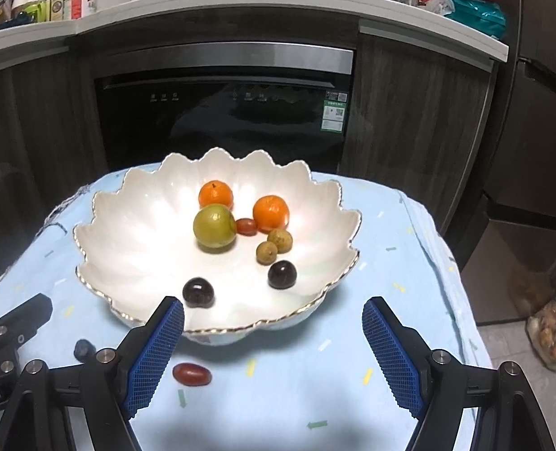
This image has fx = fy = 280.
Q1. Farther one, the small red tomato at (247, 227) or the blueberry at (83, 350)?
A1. the small red tomato

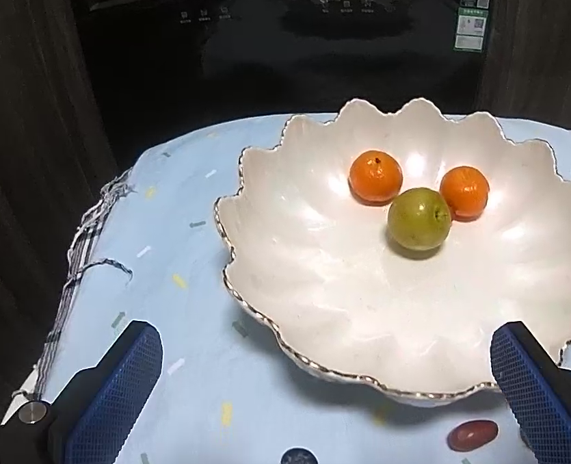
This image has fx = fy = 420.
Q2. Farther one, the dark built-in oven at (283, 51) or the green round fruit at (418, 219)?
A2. the dark built-in oven

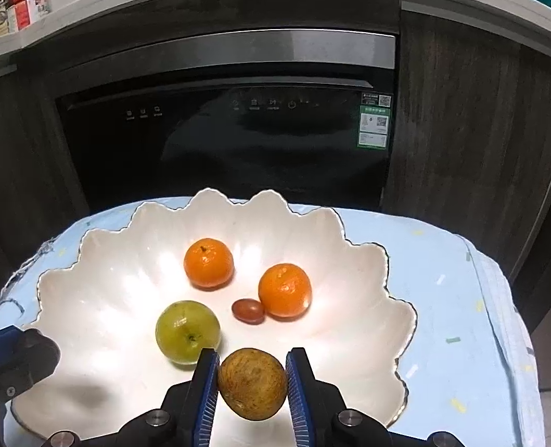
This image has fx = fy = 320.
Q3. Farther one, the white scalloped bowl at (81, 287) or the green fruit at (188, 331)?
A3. the white scalloped bowl

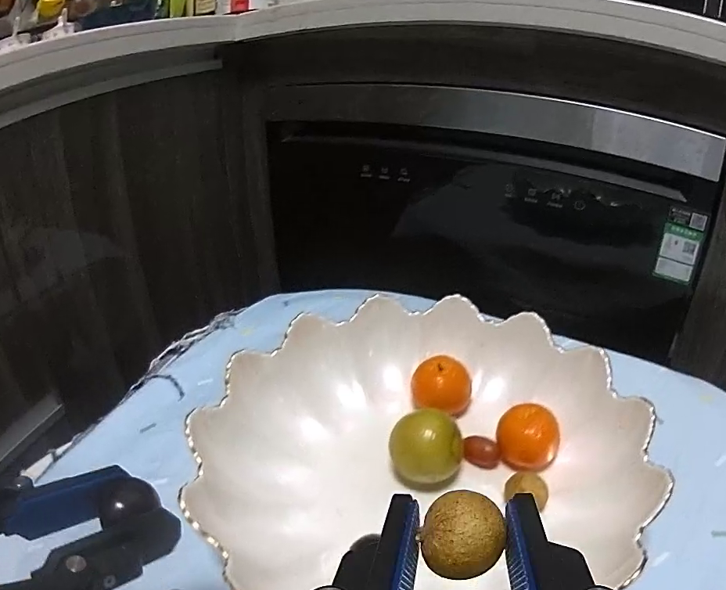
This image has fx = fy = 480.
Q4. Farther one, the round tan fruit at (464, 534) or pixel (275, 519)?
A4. pixel (275, 519)

